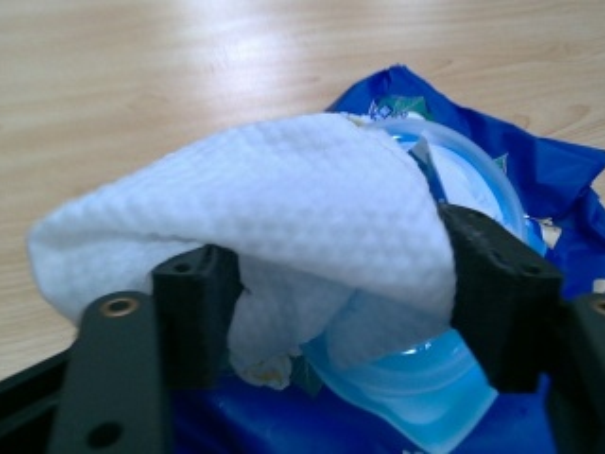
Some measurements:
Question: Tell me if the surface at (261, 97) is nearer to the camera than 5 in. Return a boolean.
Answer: false

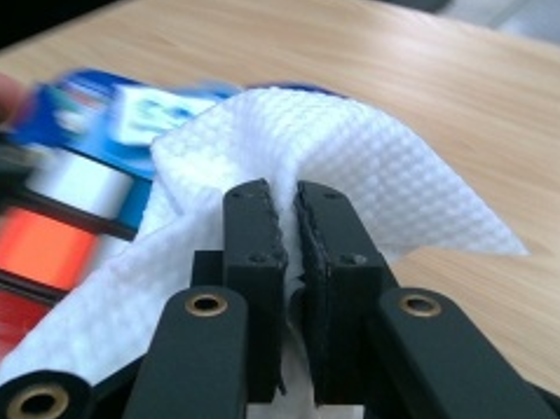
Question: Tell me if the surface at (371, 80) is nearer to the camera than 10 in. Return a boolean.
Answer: false

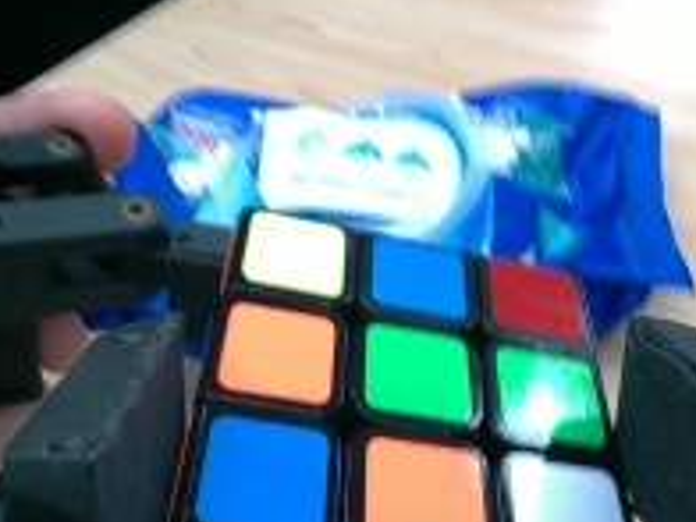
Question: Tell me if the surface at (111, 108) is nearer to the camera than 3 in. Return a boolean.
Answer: false

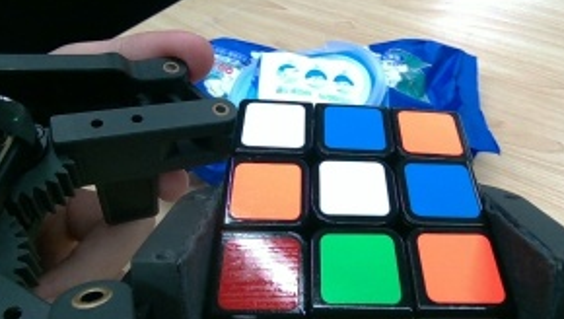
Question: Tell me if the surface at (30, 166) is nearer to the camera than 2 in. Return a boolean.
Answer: false

